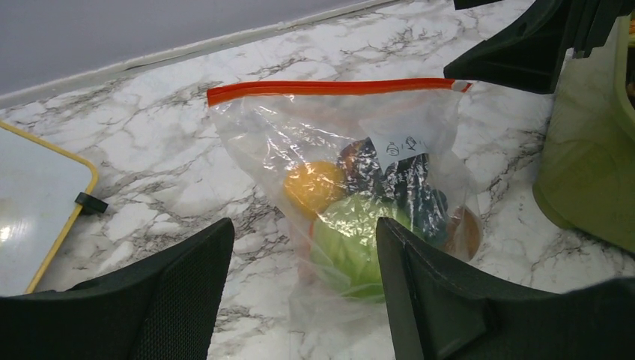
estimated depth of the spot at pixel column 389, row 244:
5.0 inches
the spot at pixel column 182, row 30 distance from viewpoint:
20.9 inches
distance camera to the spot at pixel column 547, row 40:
8.0 inches
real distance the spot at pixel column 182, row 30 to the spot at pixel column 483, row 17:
21.7 inches
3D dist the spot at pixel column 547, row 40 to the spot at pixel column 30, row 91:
25.3 inches
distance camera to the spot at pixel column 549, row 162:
15.6 inches
